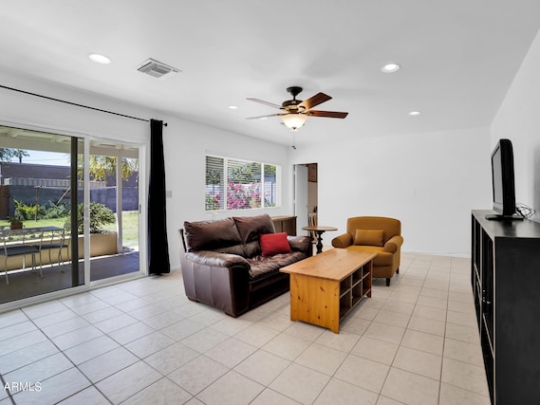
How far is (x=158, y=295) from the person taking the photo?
12.0 feet

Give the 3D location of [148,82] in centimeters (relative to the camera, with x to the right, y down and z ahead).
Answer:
(-140, -140, 337)

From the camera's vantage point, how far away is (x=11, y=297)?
338cm

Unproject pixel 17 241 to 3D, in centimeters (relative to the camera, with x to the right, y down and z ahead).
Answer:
(-303, 47, 354)

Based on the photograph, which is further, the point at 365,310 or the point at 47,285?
the point at 47,285

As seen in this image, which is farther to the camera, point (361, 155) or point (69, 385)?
point (361, 155)

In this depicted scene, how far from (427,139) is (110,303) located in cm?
616

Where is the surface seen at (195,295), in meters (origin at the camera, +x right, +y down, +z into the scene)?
(-0.86, 1.07, 3.34)

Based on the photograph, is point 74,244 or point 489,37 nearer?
point 489,37

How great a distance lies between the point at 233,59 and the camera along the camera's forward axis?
2783 mm

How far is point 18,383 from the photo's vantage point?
1.99m

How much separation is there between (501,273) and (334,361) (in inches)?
51.6

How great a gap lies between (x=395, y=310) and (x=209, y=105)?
142 inches

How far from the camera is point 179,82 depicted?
336 cm

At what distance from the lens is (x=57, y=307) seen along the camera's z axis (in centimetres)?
329

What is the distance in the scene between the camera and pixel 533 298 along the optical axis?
1357mm

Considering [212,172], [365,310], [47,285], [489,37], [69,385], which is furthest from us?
[212,172]

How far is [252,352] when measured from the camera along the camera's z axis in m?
2.31

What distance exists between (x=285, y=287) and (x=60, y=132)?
134 inches

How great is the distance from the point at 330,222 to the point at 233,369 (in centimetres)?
535

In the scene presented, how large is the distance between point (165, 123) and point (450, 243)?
227 inches

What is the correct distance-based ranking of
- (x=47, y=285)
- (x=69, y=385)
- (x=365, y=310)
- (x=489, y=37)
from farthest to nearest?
(x=47, y=285)
(x=365, y=310)
(x=489, y=37)
(x=69, y=385)

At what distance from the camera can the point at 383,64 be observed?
2.82 meters
